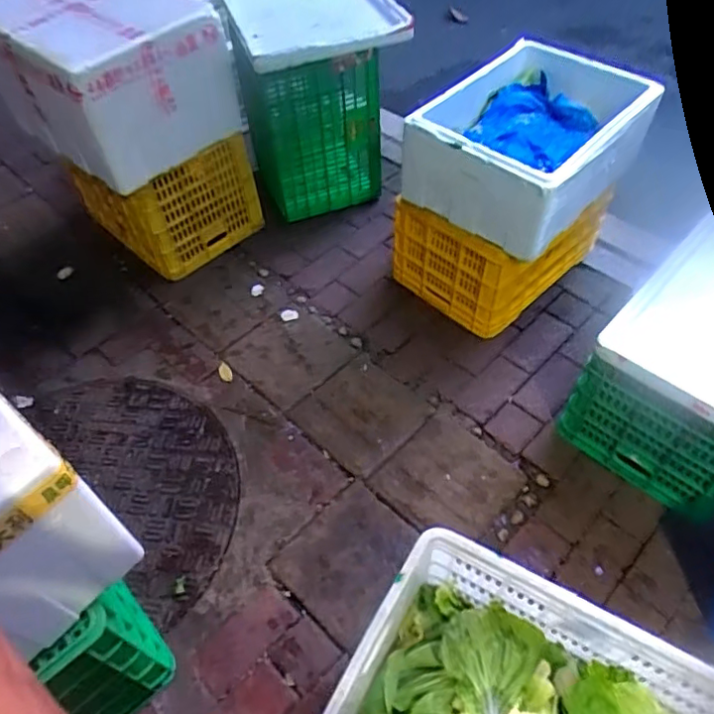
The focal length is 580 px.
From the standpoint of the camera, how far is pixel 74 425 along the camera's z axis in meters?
1.596

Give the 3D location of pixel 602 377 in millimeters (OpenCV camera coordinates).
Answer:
(527, 44, 1252)

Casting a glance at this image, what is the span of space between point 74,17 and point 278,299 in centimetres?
101.0

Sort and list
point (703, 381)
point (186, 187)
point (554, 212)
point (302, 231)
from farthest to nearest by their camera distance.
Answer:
point (302, 231)
point (186, 187)
point (554, 212)
point (703, 381)

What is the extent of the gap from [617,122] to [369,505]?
106.6 cm

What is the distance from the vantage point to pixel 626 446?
1342 mm

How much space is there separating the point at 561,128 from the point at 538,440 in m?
0.842

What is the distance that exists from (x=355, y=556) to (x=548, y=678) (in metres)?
0.460

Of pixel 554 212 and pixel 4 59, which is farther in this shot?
pixel 4 59

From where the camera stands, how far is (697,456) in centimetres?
121.0

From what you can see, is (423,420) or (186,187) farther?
(186,187)

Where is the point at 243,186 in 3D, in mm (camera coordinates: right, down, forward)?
(-361, -541, 1856)

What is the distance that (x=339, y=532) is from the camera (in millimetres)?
1354

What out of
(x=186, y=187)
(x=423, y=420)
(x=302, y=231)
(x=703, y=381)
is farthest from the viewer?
(x=302, y=231)

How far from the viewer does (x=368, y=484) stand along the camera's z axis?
4.704 ft

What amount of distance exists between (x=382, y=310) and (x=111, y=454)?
2.764 ft

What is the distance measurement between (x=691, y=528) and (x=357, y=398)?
0.858 metres

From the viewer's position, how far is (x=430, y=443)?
4.871 feet

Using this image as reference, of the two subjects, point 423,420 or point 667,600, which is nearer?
point 667,600

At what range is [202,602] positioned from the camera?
4.169 feet

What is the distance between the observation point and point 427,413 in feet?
5.077

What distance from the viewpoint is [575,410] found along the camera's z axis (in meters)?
1.390

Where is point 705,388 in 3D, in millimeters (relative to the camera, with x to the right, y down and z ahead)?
(703, 63, 1176)
